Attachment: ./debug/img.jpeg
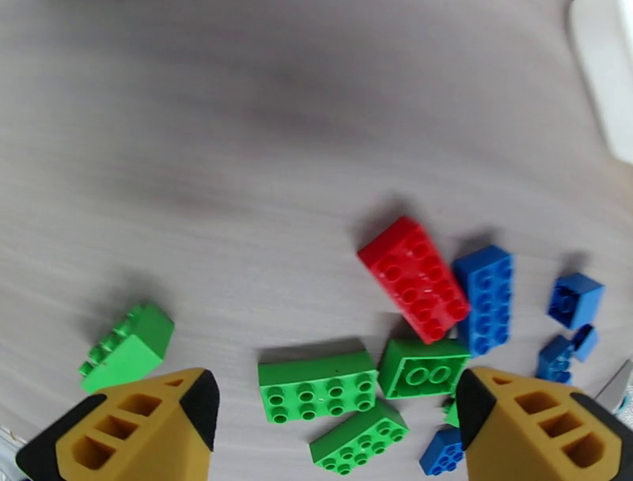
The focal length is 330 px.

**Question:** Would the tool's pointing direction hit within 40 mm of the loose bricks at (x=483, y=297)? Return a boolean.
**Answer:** false

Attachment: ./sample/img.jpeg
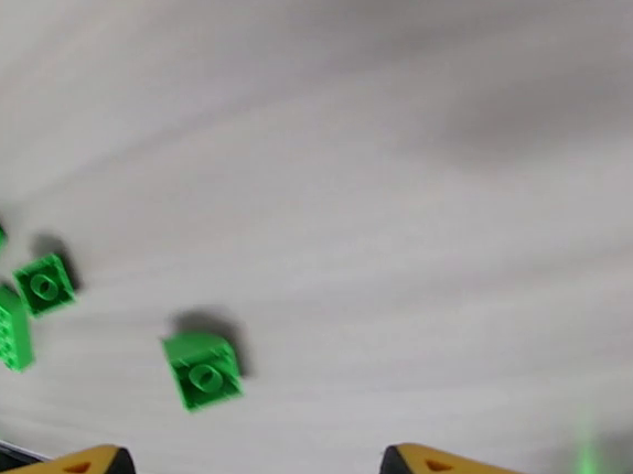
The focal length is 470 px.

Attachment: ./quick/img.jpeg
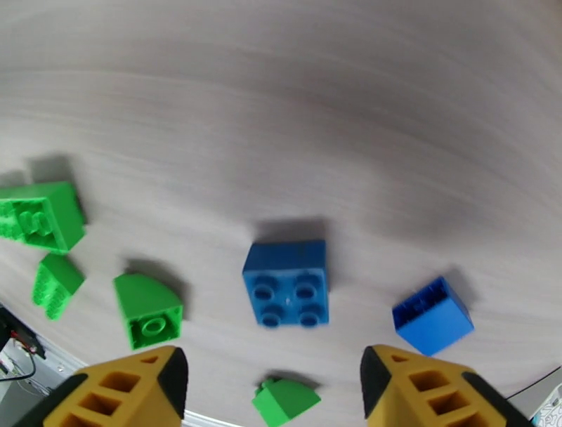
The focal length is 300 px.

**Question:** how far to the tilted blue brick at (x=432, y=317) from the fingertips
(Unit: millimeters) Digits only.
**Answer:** 72

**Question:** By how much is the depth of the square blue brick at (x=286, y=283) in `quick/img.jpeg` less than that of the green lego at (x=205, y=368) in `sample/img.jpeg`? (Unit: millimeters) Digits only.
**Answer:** 118

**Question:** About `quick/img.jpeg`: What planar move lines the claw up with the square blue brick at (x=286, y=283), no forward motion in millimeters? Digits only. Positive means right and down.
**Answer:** [1, -13]

